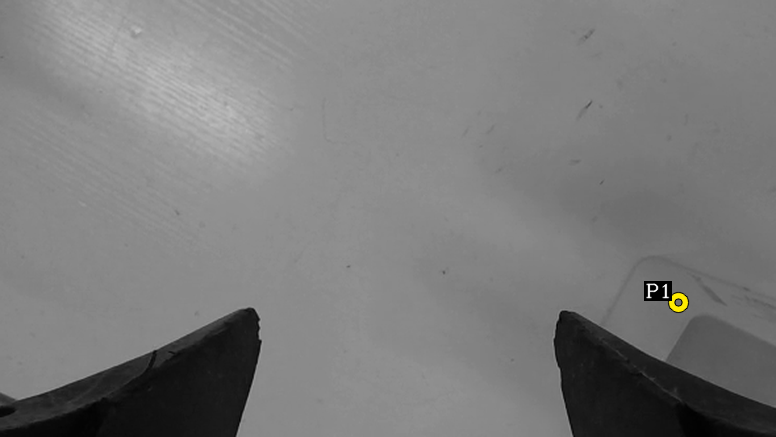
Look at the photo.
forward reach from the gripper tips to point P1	7 centimeters.
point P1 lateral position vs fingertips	Right 13 centimeters.
